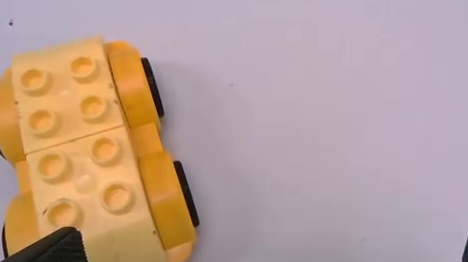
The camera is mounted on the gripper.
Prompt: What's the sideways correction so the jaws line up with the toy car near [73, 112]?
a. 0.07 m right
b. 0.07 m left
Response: b. 0.07 m left

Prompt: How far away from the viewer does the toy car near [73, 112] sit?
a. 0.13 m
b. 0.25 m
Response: a. 0.13 m

